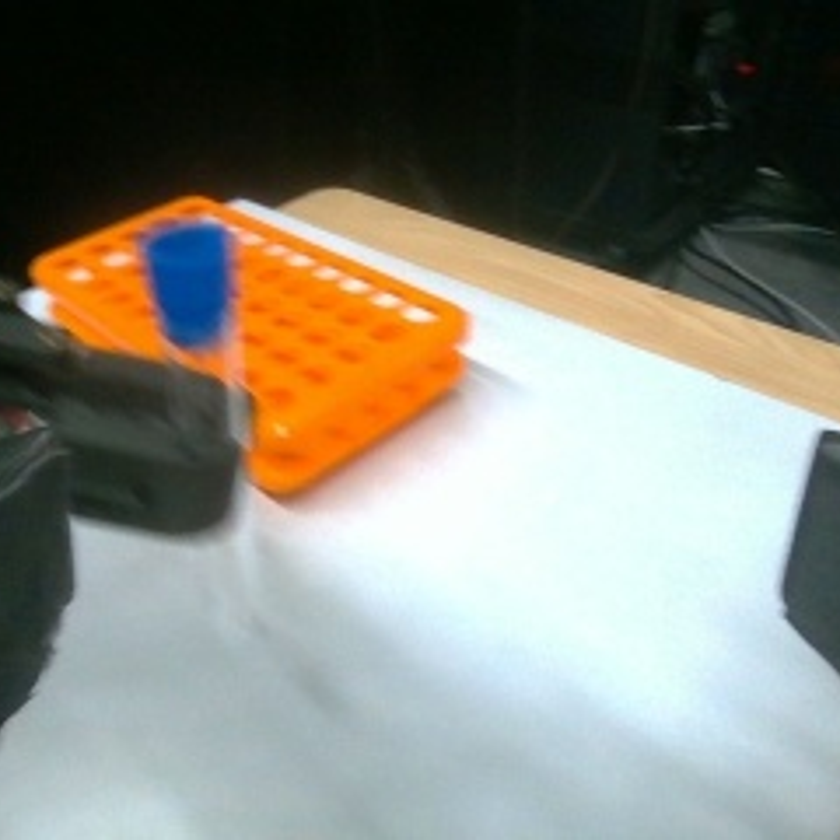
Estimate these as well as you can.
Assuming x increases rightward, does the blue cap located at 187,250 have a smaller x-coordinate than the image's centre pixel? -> yes
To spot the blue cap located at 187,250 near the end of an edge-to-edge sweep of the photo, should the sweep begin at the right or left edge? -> right
